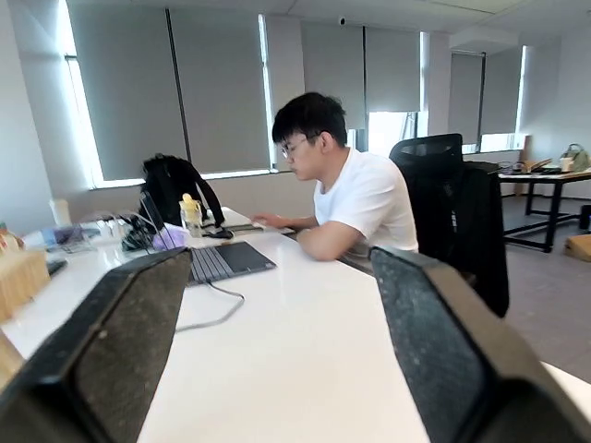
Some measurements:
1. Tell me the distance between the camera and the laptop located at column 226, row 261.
32.0 in.
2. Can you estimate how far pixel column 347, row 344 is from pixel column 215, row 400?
7.8 in.
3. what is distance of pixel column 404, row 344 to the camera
3.1 in.
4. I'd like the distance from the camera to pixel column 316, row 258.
31.6 in.
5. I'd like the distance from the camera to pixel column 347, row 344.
16.5 in.
